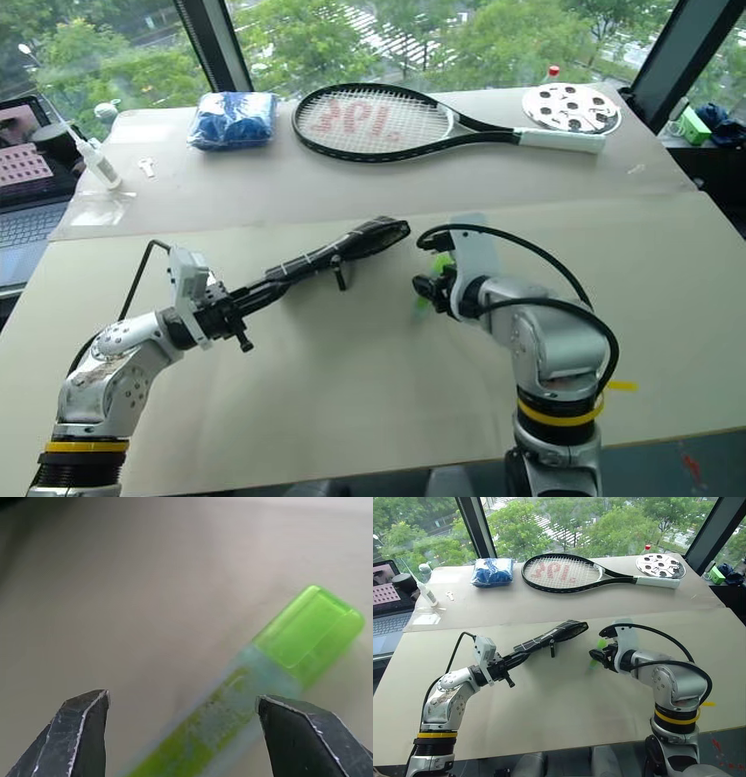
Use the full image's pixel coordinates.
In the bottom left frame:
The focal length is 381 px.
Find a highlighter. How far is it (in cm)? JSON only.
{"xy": [235, 714], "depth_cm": 12.5}
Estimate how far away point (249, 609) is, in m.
0.149
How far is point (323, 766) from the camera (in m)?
0.067
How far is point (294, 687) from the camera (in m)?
0.125
